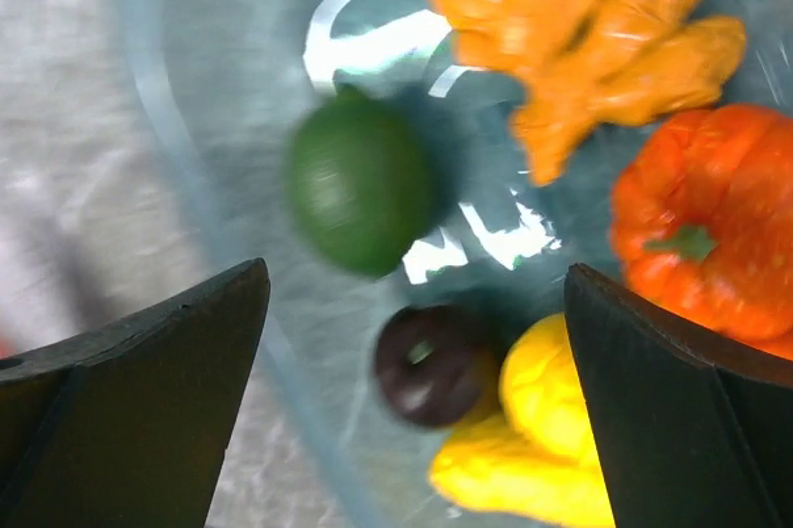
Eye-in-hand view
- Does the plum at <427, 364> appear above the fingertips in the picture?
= no
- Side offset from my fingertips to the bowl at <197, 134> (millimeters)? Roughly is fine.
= left: 137
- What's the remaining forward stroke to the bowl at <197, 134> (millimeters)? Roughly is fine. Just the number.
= 153
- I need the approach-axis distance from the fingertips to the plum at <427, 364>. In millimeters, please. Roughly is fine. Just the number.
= 10
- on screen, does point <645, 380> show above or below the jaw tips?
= below
